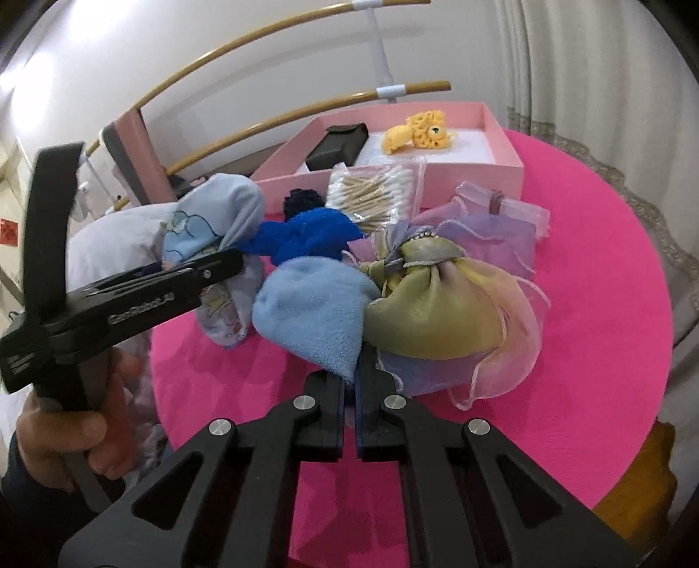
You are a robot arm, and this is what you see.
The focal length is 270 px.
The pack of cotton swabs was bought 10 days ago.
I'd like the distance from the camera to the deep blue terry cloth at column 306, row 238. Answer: ~0.175 metres.
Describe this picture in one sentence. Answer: A black gripper reaches over a round bright pink surface holding cloths, a sheer tied pouch, a pack of cotton swabs and a pink tray, while a hand holds another black gripper at the left.
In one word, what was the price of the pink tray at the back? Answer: Unknown
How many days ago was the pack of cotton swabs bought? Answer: 10 days ago
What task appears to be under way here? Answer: Someone seems to be using handheld grippers to pick up or sort small cloth items.
